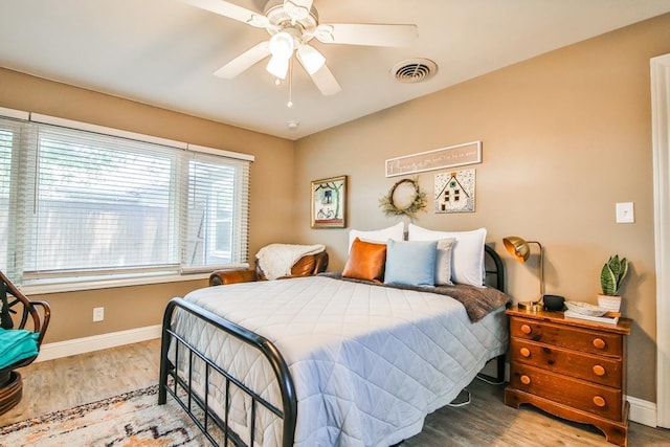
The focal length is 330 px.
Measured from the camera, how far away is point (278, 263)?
371 centimetres

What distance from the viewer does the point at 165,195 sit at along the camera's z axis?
3479 millimetres

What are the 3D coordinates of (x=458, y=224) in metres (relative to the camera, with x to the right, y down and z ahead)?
(1.05, 0.01, 2.82)

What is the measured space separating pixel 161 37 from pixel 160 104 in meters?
1.29

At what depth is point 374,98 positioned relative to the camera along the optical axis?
3174 millimetres

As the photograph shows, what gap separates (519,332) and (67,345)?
11.9 ft

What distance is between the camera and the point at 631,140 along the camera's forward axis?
6.60ft

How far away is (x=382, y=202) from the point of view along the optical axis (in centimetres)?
341

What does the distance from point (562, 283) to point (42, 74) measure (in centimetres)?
435

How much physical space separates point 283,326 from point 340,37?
1.48m

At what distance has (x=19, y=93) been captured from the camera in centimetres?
271

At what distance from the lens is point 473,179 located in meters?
2.72

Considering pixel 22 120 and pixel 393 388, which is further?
pixel 22 120

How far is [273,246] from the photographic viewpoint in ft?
13.1

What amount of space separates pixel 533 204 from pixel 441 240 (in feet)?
2.27

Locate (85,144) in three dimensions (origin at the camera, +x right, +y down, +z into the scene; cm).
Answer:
(-227, -71, 299)

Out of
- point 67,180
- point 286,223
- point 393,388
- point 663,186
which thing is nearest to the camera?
point 393,388

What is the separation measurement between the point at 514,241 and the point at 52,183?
12.1 ft

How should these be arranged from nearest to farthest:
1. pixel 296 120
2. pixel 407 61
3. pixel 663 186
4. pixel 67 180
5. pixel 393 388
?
pixel 393 388, pixel 663 186, pixel 407 61, pixel 67 180, pixel 296 120

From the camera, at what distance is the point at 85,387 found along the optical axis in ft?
7.64

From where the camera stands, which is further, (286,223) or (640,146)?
(286,223)

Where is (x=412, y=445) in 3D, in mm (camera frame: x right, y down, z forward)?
(407, 1159, 1721)

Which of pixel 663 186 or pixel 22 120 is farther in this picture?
pixel 22 120
